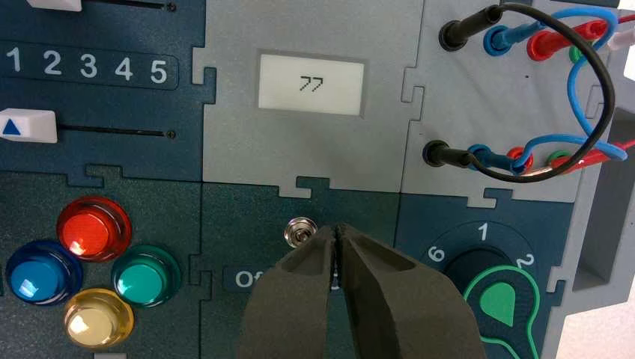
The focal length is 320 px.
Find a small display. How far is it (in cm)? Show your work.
Position in the image: (311, 84)
Opposite edges: (260, 80), (361, 89)
Size in the image = sqrt((361 - 260)^2 + (89 - 80)^2) = 101 px
True size: about 4.8 cm
Distance from the camera = focal length * true size / size in the image = 320 * 4.8 / 101 = 15.2 cm
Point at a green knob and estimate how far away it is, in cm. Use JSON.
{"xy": [502, 300], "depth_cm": 15.5}
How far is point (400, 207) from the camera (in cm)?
16.5
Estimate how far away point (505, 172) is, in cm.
16.4
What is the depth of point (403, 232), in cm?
16.7
